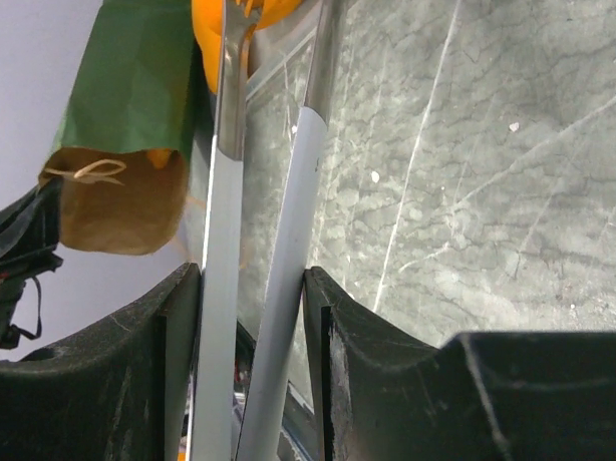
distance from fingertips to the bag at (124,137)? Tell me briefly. About 33.8 cm from the bag at (124,137).
